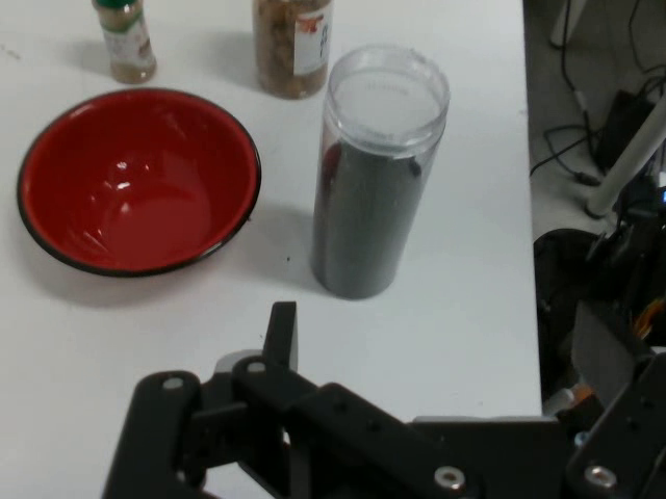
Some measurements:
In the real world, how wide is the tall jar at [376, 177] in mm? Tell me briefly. roughly 59 mm
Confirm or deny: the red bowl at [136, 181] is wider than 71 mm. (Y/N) Y
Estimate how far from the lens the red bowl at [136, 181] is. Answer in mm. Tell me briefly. Approximately 477 mm.
